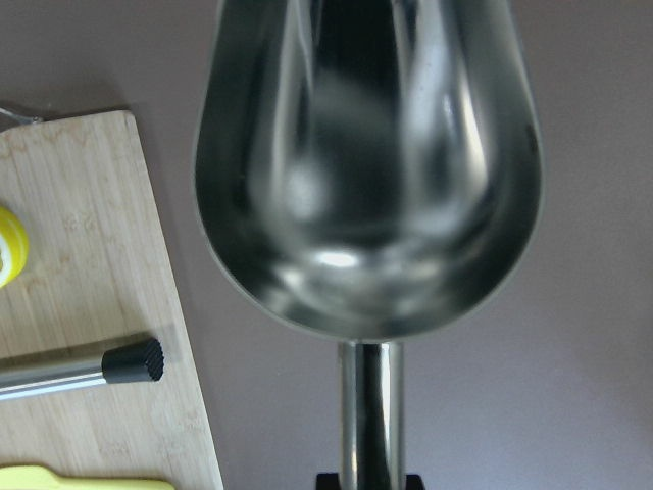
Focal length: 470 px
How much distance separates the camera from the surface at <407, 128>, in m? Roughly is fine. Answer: roughly 0.13 m
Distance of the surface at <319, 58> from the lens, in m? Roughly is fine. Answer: roughly 0.13 m
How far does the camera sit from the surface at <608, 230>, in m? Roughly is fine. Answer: roughly 0.37 m
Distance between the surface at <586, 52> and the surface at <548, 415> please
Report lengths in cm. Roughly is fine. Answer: roughly 29 cm
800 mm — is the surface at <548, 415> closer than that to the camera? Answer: yes
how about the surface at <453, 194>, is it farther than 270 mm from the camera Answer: no
